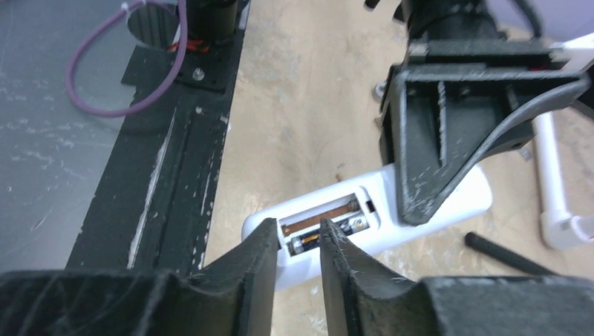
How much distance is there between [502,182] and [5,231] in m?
0.571

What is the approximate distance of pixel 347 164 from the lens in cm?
39.9

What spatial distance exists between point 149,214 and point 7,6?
0.318 m

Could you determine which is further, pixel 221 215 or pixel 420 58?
pixel 221 215

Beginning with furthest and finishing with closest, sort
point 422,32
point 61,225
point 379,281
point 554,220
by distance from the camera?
point 554,220 → point 61,225 → point 422,32 → point 379,281

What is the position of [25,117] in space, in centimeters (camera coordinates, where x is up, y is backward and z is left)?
(5.1, -32.5, 27.3)

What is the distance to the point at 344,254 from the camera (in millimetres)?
95

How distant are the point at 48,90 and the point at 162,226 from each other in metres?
0.199

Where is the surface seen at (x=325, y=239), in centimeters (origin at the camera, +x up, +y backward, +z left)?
(-2.7, -12.2, -1.1)

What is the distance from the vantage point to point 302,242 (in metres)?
0.172

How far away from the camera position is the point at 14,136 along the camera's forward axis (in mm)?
314

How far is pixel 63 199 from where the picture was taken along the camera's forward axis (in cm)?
29.7

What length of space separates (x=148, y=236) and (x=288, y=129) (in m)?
0.197

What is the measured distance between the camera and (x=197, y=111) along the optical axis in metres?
0.382

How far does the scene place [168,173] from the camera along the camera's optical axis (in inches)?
13.22

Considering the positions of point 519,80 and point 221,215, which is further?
point 221,215

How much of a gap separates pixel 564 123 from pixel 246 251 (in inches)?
27.22

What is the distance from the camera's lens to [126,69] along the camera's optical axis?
382mm

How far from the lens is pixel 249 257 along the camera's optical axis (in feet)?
0.305

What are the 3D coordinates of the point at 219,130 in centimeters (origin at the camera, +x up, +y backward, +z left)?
(4.3, -37.7, 9.0)

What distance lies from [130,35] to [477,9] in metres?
0.392

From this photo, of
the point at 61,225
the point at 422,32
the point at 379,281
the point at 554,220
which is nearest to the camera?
the point at 379,281

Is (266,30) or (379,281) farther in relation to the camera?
(266,30)
